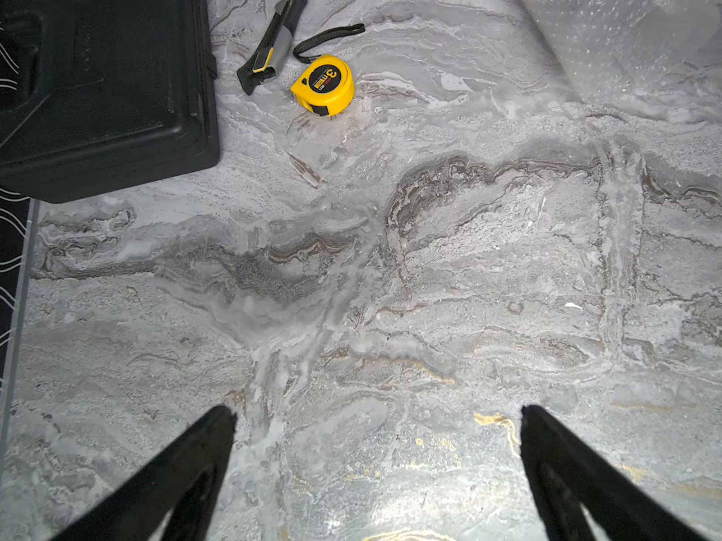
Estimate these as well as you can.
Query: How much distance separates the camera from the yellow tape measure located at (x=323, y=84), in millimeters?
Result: About 315 mm.
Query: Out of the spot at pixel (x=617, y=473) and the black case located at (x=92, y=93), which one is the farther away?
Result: The black case located at (x=92, y=93).
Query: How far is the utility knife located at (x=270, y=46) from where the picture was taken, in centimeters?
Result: About 33.9 cm.
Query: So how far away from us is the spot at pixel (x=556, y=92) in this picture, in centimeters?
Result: About 30.6 cm.
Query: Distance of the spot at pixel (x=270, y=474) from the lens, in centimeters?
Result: About 26.9 cm.
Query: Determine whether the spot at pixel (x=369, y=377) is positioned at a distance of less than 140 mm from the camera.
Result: No.
